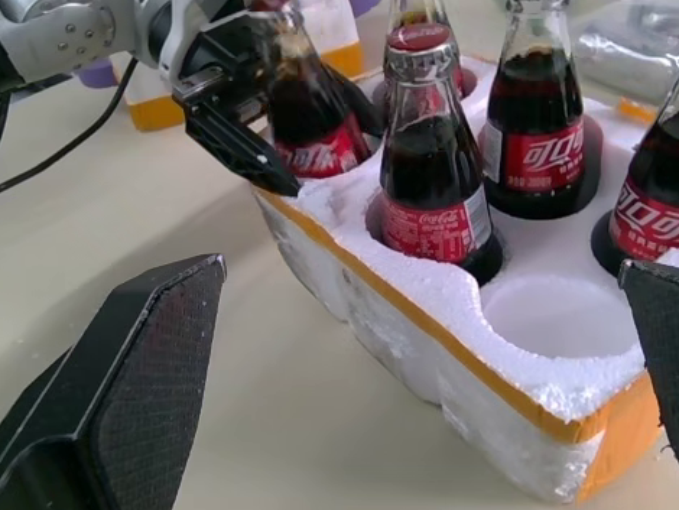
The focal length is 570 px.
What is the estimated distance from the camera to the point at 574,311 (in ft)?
0.804

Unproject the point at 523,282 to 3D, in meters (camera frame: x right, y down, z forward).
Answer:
(0.087, 0.013, 0.270)

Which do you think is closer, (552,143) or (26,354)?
(552,143)

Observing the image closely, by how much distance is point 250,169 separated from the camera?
0.307m

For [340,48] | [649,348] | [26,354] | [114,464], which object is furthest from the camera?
[340,48]

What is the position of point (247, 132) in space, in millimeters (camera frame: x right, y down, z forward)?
(-49, -66, 308)

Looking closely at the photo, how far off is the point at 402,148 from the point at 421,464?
156 mm

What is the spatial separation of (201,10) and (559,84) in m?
0.183

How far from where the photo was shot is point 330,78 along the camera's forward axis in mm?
306

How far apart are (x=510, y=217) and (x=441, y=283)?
0.090 meters

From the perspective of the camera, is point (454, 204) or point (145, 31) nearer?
point (454, 204)

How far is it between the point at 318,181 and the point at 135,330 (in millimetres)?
248

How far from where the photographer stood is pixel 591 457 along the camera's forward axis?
0.217 m

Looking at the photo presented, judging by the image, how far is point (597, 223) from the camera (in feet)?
0.947

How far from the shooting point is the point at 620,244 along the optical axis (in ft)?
0.865

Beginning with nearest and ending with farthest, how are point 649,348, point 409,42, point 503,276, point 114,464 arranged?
point 114,464, point 649,348, point 409,42, point 503,276

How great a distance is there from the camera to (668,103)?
0.231 meters

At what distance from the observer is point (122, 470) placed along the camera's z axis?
6.3cm

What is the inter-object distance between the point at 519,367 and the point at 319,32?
454 mm

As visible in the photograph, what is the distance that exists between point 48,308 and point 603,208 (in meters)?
0.381

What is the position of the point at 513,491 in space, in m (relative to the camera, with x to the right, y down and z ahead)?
(0.081, 0.110, 0.267)

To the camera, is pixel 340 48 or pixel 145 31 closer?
pixel 145 31

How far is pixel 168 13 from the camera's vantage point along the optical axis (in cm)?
32.2
